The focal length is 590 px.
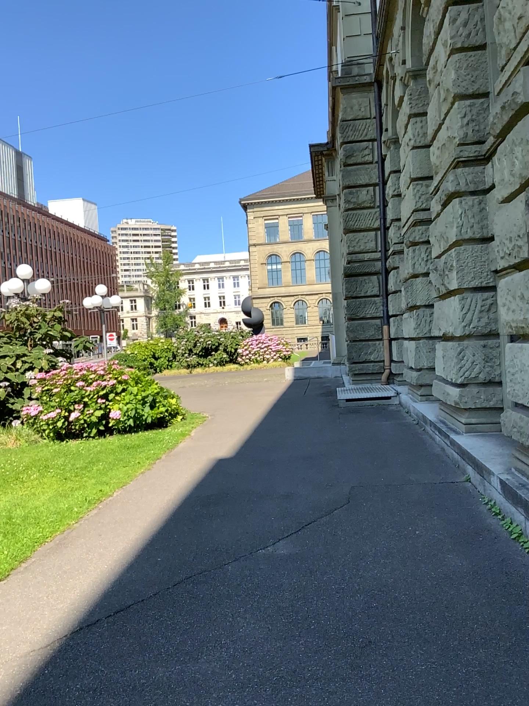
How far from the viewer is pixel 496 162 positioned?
4520 millimetres

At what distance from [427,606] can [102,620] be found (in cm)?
174

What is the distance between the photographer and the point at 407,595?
3227 mm

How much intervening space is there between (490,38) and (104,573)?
4.97m

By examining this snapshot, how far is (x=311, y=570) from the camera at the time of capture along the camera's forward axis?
3660 millimetres

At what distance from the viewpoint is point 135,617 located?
3.20 m

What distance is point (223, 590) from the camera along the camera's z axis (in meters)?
3.47

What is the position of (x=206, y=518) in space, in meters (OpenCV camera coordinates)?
(-0.46, 1.41, 4.80)

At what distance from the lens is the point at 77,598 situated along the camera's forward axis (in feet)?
11.5

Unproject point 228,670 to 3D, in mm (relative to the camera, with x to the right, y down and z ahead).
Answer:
(-156, 1457, 2641)

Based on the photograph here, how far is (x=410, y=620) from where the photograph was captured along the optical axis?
2.96 meters

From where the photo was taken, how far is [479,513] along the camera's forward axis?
446 cm

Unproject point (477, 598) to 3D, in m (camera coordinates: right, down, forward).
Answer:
(1.14, 1.35, 3.14)

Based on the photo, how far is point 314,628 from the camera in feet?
9.67
